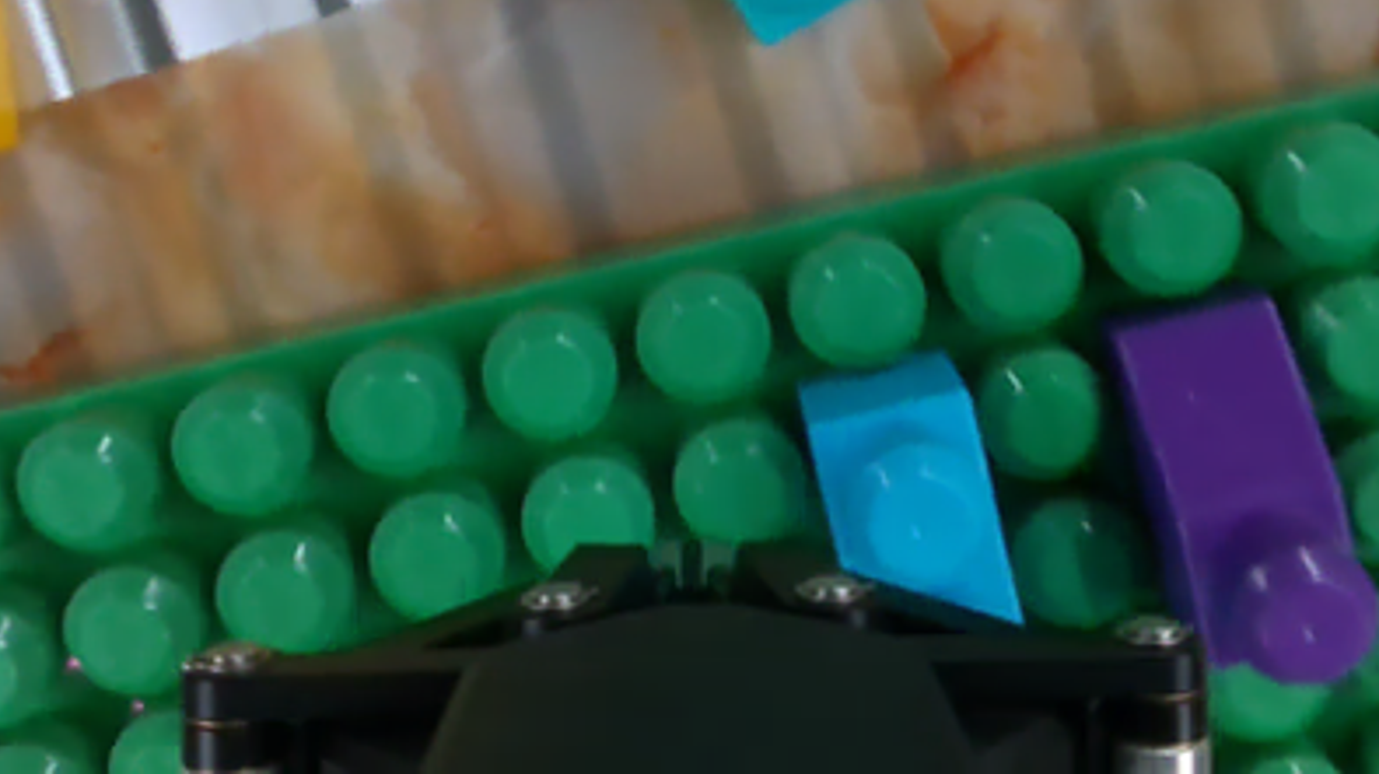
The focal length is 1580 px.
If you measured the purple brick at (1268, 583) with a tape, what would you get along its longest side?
70 mm
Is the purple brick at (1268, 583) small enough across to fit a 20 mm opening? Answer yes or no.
no
